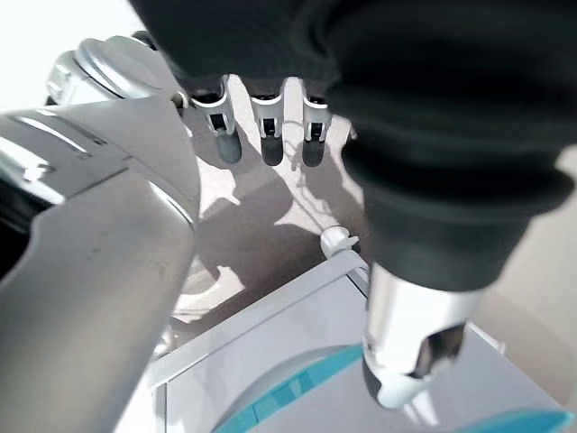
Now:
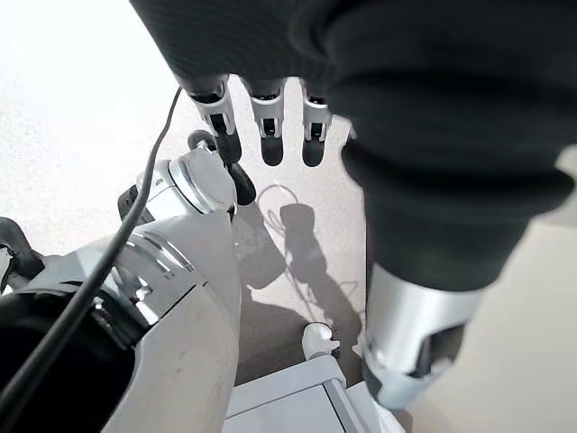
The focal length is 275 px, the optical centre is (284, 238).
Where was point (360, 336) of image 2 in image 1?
hidden
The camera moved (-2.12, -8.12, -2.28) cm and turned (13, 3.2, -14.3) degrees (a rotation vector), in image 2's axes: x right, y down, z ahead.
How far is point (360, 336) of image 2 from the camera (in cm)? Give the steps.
In image 1: hidden, so can't triangulate
Estimated depth ≈ 87.4 cm
